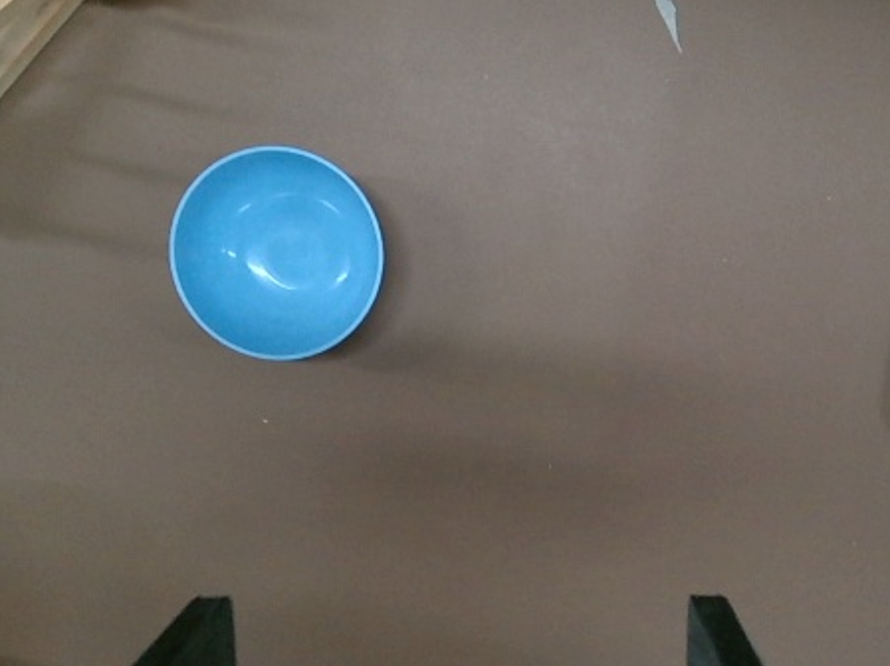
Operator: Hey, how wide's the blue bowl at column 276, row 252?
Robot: 0.136 meters
